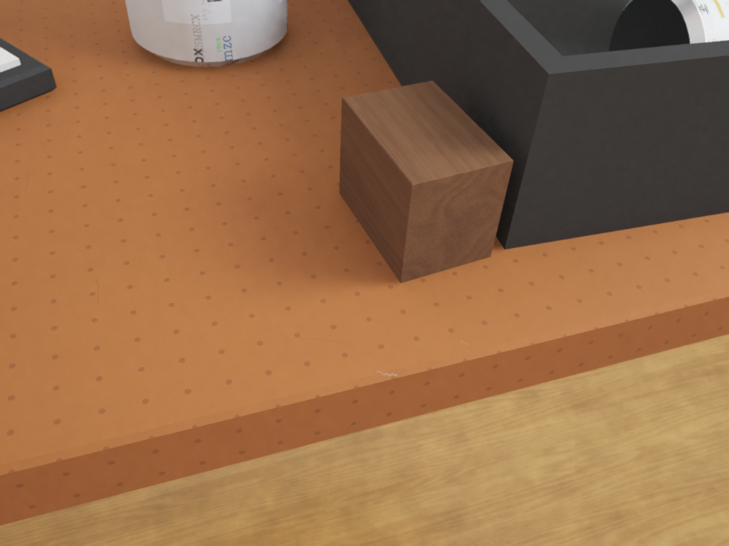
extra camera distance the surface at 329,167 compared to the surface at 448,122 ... 54mm.
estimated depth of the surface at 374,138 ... 242mm.
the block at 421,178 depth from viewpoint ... 226mm.
